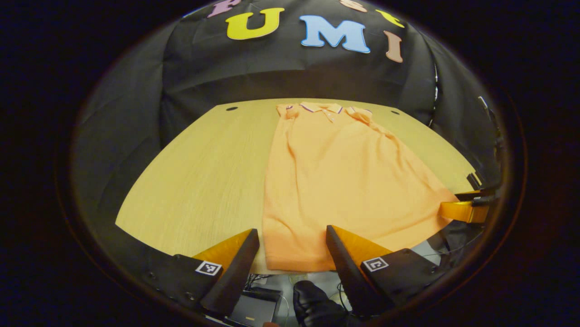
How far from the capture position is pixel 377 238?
0.145m

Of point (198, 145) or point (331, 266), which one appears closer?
point (331, 266)

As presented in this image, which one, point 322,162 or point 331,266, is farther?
point 322,162

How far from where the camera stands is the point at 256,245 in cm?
13.0

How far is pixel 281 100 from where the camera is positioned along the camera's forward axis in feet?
2.277

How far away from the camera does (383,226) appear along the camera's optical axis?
15.8 centimetres

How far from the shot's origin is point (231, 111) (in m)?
0.567

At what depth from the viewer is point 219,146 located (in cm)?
33.0

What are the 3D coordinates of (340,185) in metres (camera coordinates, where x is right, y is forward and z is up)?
(0.083, 0.224, -0.033)

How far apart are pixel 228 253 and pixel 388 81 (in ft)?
3.437

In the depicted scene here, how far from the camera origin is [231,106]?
2.107 ft

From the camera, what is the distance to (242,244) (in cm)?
10.7

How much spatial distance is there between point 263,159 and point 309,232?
18.2 centimetres

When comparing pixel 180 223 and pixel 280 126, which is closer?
pixel 180 223

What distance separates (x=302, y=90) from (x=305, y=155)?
61.0 centimetres

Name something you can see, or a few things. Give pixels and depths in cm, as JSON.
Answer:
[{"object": "orange polo shirt", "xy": [344, 181], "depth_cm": 22.9}, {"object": "wooden table", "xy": [204, 172], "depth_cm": 25.3}]

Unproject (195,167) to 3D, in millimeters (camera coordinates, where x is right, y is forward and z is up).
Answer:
(-203, 266, 0)

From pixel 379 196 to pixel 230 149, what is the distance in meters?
0.323
